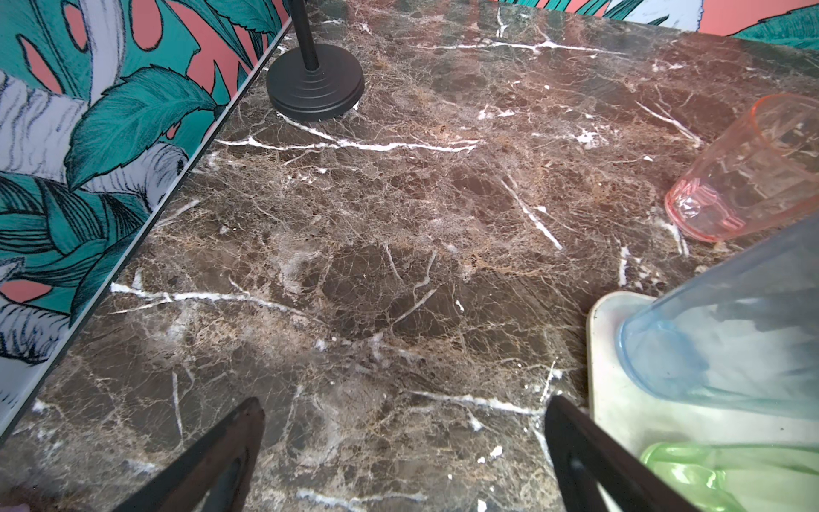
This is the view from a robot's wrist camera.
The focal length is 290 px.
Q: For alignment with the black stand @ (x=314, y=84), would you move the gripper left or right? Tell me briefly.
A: Left, no doubt.
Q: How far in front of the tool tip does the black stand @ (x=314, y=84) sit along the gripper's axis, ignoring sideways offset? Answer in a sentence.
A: The black stand @ (x=314, y=84) is 307 mm ahead.
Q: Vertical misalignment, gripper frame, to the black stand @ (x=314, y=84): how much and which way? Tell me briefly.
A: Around 95 mm up, I think.
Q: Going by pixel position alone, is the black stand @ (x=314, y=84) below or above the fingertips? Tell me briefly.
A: The black stand @ (x=314, y=84) appears above the fingertips in the camera image.
